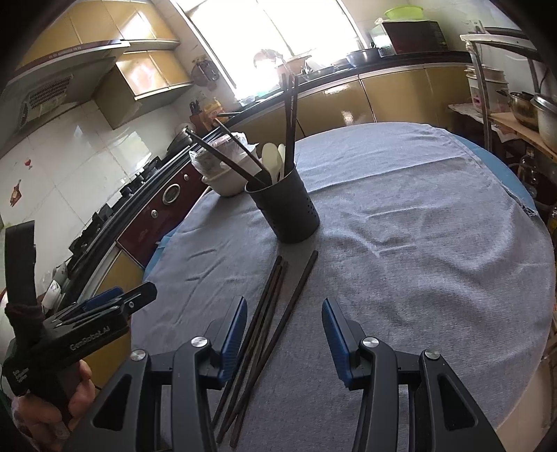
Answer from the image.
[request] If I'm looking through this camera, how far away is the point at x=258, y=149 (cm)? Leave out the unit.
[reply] 119.6
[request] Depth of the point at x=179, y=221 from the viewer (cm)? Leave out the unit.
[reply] 72.7
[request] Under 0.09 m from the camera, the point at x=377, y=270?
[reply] no
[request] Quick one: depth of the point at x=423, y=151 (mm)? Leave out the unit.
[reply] 335
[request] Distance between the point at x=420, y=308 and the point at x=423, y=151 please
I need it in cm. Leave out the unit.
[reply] 34.0
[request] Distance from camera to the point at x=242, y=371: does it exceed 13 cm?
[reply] yes
